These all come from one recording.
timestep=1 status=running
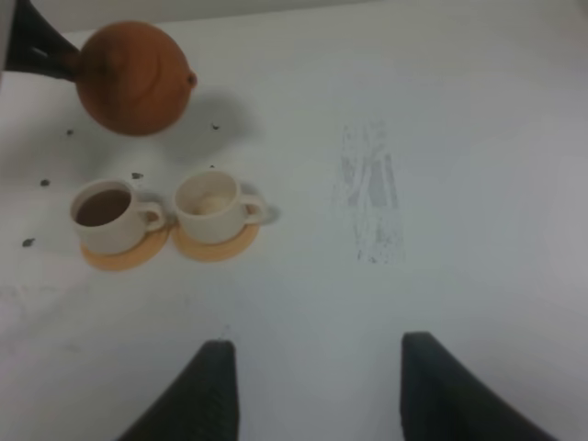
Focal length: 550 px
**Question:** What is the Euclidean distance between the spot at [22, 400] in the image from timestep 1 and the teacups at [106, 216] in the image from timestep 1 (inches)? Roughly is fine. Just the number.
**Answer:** 4

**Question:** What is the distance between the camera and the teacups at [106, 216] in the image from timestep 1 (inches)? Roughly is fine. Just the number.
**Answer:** 13

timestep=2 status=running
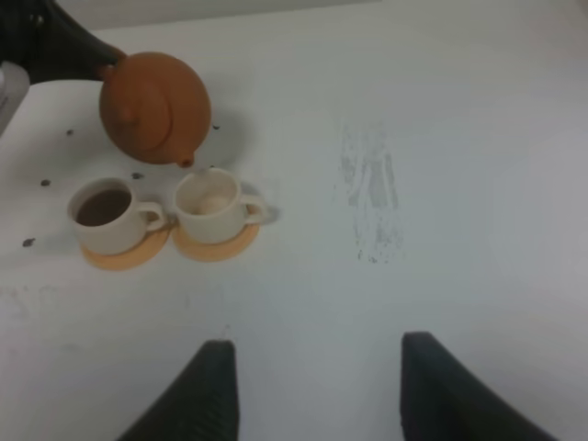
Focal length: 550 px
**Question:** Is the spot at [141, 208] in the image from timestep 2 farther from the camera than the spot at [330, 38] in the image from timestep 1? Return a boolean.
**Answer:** false

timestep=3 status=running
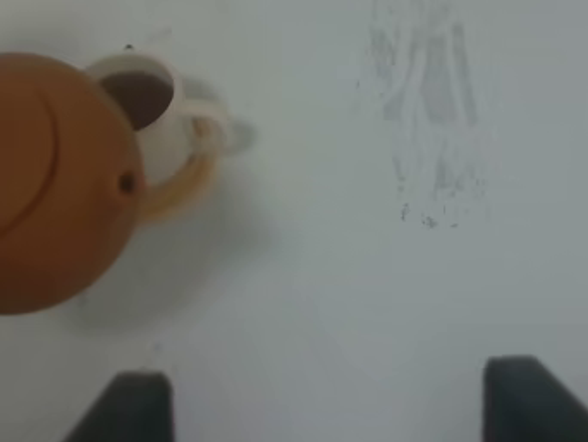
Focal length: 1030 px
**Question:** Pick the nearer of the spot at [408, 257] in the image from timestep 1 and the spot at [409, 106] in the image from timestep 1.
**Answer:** spot at [408, 257] in the image from timestep 1

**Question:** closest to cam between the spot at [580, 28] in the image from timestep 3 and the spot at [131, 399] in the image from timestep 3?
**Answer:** spot at [131, 399] in the image from timestep 3

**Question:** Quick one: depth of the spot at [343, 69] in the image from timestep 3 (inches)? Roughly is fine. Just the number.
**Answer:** 13

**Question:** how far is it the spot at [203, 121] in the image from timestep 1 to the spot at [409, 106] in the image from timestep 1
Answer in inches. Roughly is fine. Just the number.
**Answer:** 6

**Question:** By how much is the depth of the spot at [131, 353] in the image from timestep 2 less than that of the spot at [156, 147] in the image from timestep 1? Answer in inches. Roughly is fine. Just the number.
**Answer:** 5

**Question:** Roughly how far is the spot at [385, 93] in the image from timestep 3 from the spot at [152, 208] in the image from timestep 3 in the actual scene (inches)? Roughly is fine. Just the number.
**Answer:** 3

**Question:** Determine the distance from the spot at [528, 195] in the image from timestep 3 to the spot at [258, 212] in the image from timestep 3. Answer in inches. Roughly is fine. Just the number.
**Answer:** 3

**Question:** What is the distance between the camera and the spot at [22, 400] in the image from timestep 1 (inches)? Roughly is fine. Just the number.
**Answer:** 10

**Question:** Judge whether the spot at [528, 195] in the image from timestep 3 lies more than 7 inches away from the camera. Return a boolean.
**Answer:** true

